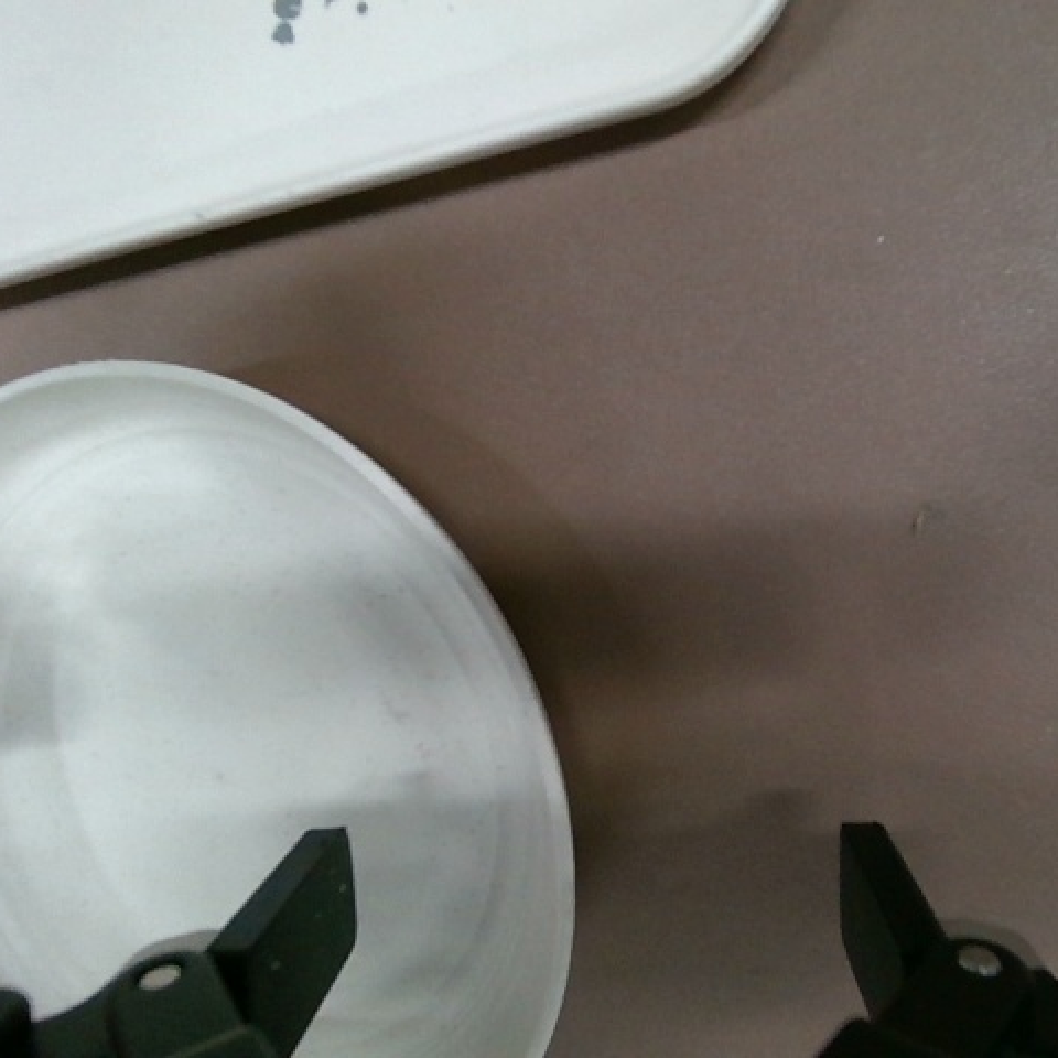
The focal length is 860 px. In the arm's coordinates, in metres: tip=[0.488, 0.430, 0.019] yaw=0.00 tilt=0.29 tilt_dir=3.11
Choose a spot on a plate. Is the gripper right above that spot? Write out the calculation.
Plate: at (219, 644)
Where the gripper would land: (631, 797)
Offset right in the image ≈ -0.098 m
Offset up in the image ≈ 0.031 m
Image right, in the arm's axes = (cos(yaw), sin(yaw)) = (cos(0.00), sin(0.00)) = (1.000, 0.000)
Image up, in the arm's axes = (-sin(yaw), cos(yaw)) = (0.000, 1.000)
Move = offset right × image right + offset up × image up = -0.098 × (1.000, 0.000) + 0.031 × (0.000, 1.000) = (-0.098, 0.031) m
Goal = tip + move = (0.488, 0.430) + (-0.098, 0.031) = (0.390, 0.461) m
Distance to move = √((-0.098)² + 0.031²) = 0.103 m
Lined up (within 0.02 m)? 0.103 ≥ 0.02, so no
